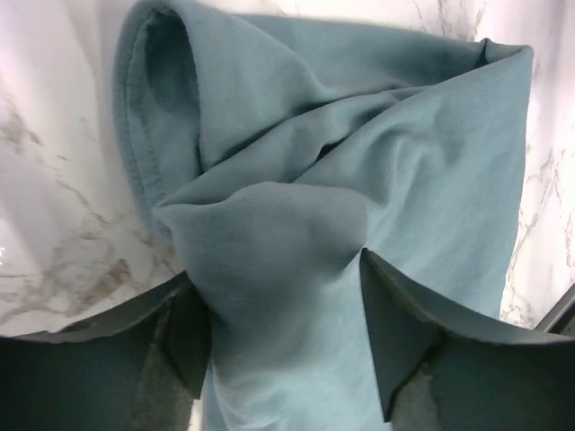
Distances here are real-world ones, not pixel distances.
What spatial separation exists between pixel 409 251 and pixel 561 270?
0.365m

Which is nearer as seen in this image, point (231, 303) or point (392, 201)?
point (231, 303)

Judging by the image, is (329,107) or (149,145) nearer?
(149,145)

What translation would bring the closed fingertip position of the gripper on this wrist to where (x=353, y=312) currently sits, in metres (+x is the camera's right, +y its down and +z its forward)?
(0.029, 0.024, 0.006)

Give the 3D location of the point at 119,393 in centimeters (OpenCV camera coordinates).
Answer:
(-3.2, 3.2, 6.4)

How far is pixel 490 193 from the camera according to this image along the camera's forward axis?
195mm

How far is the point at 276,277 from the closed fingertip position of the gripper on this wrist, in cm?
2.7

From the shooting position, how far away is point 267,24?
13.9 centimetres

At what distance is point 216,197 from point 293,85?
5.7 centimetres

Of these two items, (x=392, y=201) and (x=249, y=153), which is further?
(x=392, y=201)

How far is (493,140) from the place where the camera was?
18.5 centimetres

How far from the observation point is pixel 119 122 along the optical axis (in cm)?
11.7

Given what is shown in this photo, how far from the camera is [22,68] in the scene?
0.332ft

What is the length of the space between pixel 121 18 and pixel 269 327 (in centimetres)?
11.5

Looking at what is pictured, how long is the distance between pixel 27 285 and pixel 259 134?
0.311ft

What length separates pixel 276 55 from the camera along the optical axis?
134mm

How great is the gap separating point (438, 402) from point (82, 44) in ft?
0.447

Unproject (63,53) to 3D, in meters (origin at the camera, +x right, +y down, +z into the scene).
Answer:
(-0.069, -0.050, 0.106)

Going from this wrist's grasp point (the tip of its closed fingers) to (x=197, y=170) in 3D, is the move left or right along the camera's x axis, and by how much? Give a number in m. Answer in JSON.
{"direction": "left", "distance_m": 0.033}

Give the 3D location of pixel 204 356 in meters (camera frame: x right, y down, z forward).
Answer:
(-0.031, 0.049, 0.121)

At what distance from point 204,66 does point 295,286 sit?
82 mm

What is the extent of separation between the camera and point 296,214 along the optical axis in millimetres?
121

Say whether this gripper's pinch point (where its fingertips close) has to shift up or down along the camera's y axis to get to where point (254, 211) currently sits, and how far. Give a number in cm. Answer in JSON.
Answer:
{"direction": "up", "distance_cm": 2.0}

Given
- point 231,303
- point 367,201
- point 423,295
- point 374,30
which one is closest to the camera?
point 423,295

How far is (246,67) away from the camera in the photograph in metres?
0.127

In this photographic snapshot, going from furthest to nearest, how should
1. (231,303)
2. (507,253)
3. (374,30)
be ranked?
(507,253)
(374,30)
(231,303)

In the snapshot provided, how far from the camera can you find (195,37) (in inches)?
4.42
